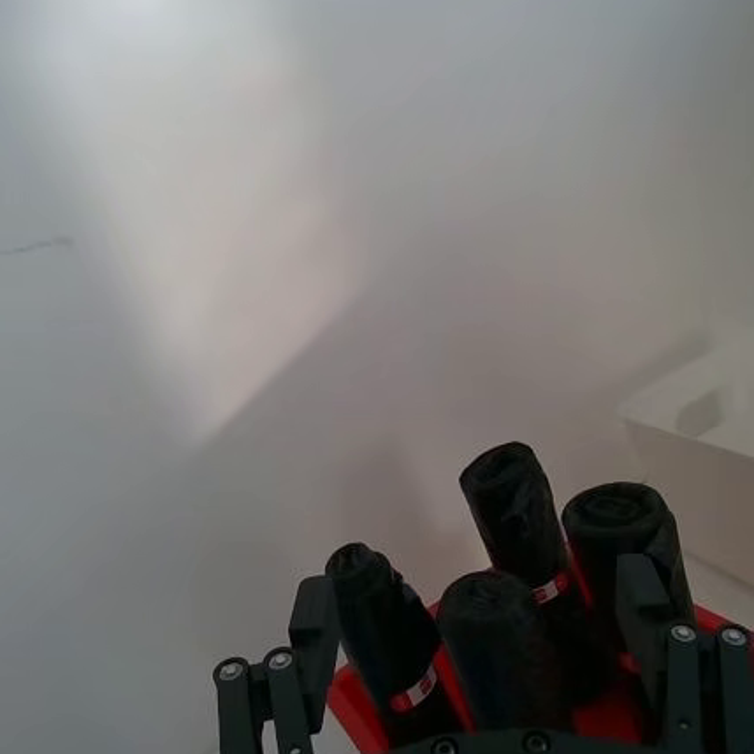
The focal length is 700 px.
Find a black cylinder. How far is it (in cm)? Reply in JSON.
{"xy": [489, 617], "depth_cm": 25.2}
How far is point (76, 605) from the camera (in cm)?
42.7
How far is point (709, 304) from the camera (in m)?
0.64
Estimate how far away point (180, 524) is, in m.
0.45
